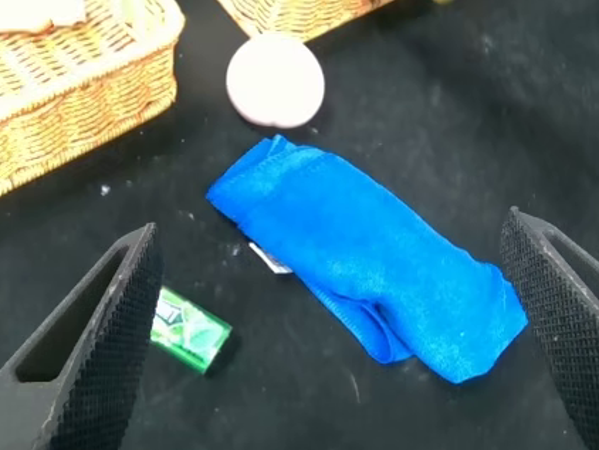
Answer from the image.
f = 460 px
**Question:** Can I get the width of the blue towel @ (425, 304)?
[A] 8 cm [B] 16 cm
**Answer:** [A] 8 cm

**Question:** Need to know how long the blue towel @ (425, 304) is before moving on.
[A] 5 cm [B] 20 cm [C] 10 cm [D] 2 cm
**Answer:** [B] 20 cm

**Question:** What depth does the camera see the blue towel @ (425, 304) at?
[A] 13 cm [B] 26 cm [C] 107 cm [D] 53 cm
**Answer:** [B] 26 cm

